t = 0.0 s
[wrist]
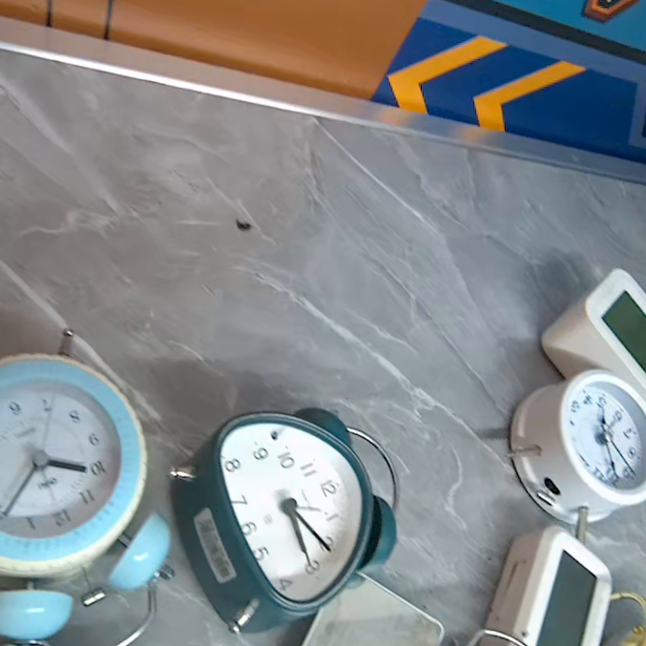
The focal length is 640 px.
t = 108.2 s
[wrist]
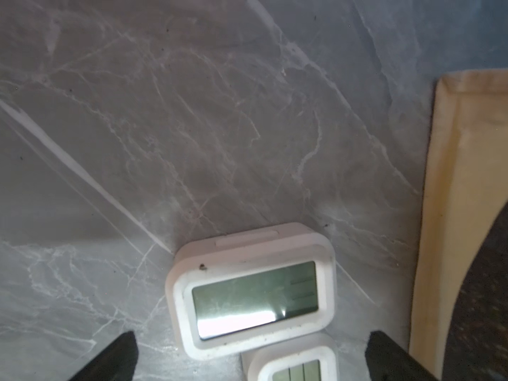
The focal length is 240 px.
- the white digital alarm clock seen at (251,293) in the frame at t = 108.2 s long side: 8.7 cm
